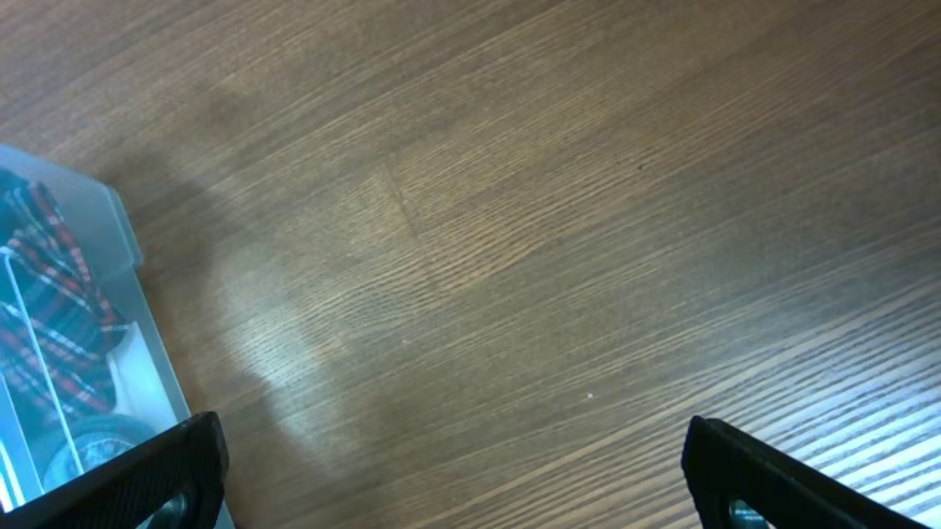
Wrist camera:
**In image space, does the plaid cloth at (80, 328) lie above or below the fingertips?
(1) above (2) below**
(1)

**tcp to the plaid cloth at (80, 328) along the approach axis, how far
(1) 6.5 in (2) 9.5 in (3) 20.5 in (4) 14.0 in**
(1)

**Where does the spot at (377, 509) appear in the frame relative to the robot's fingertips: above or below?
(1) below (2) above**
(1)

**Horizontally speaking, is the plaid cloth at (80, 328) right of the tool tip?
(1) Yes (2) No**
(2)

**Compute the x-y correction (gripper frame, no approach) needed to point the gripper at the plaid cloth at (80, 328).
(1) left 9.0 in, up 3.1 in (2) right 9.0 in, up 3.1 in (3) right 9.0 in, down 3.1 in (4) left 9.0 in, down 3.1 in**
(4)

